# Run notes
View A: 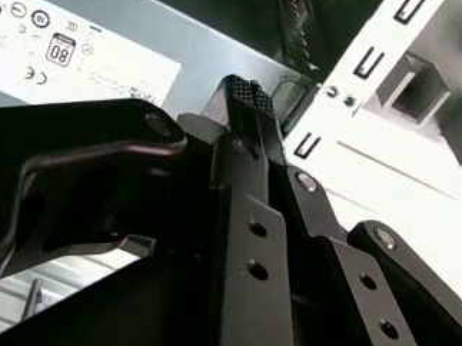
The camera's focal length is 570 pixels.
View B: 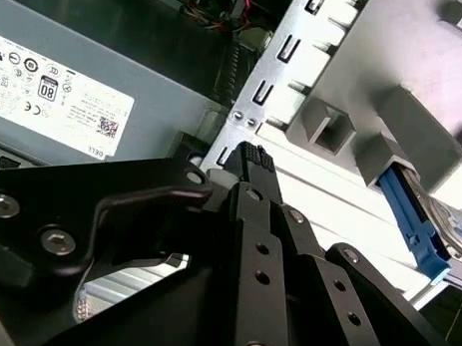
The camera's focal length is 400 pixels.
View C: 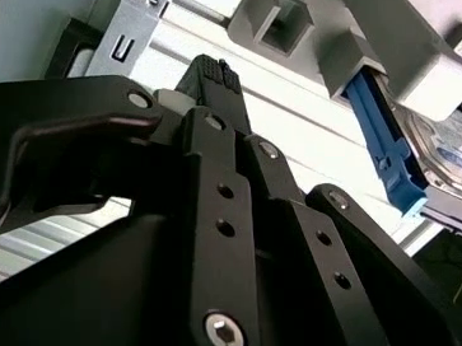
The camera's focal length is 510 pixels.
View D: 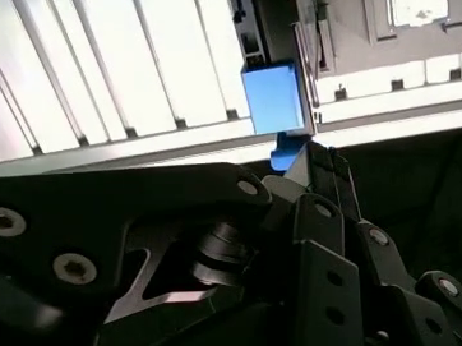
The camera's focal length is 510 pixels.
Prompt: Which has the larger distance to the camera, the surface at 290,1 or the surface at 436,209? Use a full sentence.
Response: In this photo, of the surface at 290,1 and the surface at 436,209, the more distant one is the surface at 436,209.

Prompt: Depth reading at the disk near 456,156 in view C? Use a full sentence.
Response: The depth of the disk near 456,156 in view C is 29.8 cm.

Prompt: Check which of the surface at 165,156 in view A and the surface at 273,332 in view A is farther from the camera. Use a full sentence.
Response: Ranking the surface at 165,156 in view A and the surface at 273,332 in view A by depth, the farther comes out as the surface at 165,156 in view A.

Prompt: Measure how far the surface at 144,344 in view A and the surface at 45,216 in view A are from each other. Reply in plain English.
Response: Straight-line distance, the surface at 144,344 in view A to the surface at 45,216 in view A: 3.3 cm.

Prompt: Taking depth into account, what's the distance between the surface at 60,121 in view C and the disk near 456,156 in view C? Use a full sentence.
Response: As the crow flies, the surface at 60,121 in view C to the disk near 456,156 in view C is 26.0 cm.

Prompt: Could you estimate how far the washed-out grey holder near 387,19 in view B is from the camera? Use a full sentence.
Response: Measured from the camera, the washed-out grey holder near 387,19 in view B is 32.2 cm away.

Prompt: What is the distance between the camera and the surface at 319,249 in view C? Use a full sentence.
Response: The surface at 319,249 in view C sits 9.4 cm from the camera.

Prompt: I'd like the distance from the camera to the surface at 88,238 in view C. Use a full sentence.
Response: As far as I can tell, the surface at 88,238 in view C is 8.1 cm from the camera.

